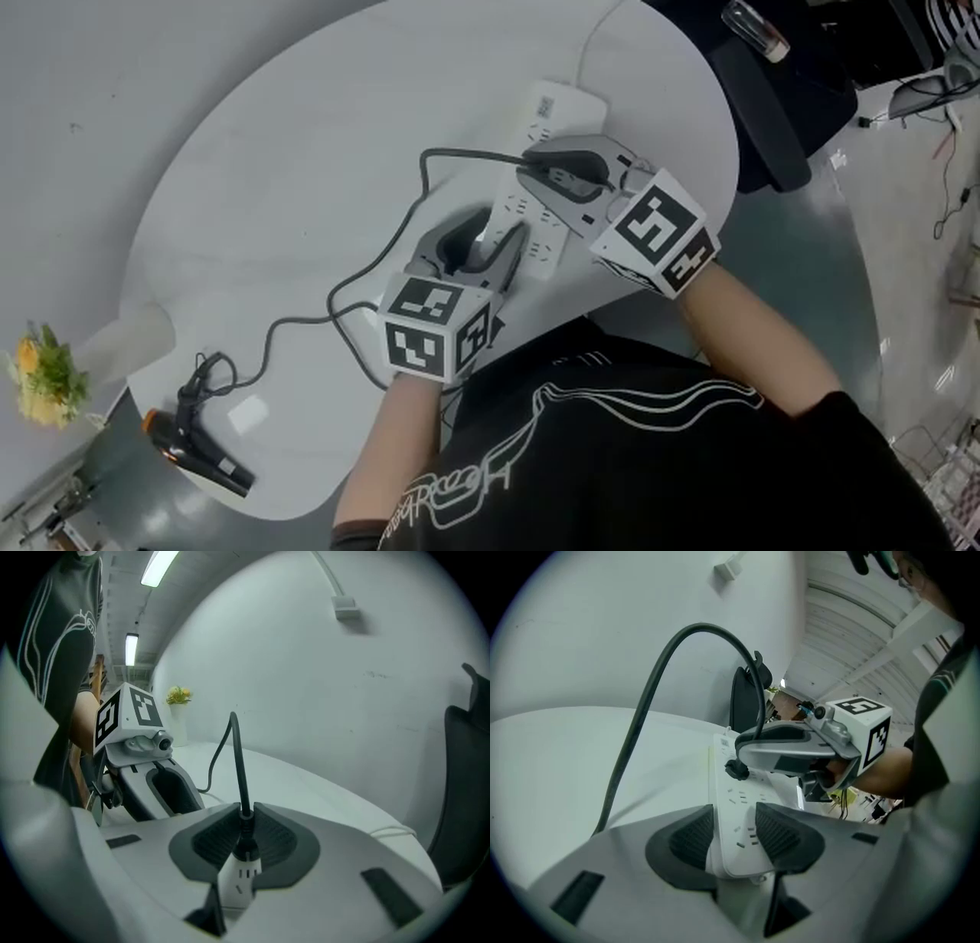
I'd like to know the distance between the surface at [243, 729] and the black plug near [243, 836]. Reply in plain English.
Approximately 53.5 cm.
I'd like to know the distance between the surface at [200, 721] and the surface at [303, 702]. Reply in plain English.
Approximately 75.7 cm.
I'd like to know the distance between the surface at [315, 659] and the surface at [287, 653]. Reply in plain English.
Approximately 11.9 cm.
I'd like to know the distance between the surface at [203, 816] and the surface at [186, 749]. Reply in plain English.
Approximately 61.1 cm.
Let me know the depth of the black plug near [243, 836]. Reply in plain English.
9.6 cm, roughly.
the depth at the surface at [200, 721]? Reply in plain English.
The depth is 87.7 cm.
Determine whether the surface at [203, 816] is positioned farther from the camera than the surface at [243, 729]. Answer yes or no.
no
